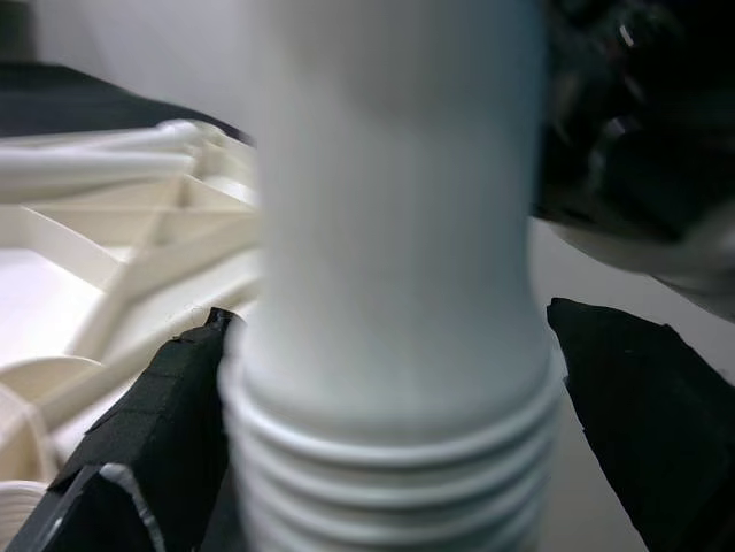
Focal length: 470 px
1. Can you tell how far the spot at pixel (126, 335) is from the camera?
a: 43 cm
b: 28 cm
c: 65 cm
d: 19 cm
b
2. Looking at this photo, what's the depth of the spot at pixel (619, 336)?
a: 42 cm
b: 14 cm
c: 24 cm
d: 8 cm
d
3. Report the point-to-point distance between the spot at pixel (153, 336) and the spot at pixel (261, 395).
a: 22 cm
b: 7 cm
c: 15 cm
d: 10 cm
a
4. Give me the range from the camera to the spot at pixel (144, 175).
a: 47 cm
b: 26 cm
a
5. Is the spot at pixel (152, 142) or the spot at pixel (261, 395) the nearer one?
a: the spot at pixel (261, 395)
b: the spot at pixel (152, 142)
a
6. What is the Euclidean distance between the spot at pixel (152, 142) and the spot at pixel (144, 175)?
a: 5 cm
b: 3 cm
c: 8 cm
c
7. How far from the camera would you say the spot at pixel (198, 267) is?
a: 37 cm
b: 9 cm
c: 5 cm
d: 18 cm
a
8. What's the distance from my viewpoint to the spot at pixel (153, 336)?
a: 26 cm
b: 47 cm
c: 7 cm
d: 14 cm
a
